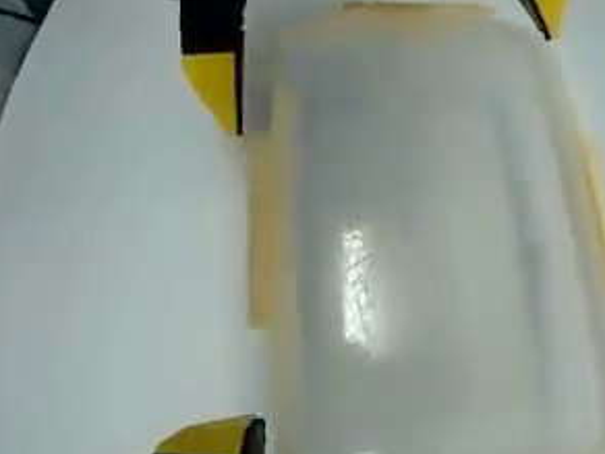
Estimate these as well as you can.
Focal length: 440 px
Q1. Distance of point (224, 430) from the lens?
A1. around 4 in

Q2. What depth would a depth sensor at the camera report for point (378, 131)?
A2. around 8 in

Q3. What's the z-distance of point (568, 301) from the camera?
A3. around 7 in

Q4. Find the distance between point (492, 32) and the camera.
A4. around 9 in

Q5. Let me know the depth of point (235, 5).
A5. around 5 in

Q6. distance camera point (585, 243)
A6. around 7 in

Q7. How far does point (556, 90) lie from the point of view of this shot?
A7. around 8 in

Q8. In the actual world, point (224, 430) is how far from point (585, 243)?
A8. around 7 in

